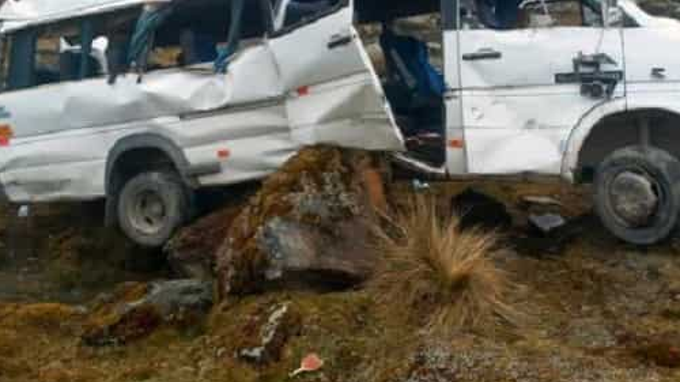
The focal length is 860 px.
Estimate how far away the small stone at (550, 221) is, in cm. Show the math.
Endpoints: (530, 224), (566, 221)
Actual span ≈ 28.7 cm
Span in the image = √((566 - 530)² + (224 - 221)²) = 36 px
Distance = focal length · actual span / span in the image = 860 · 28.7 / 36 = 685.6 cm
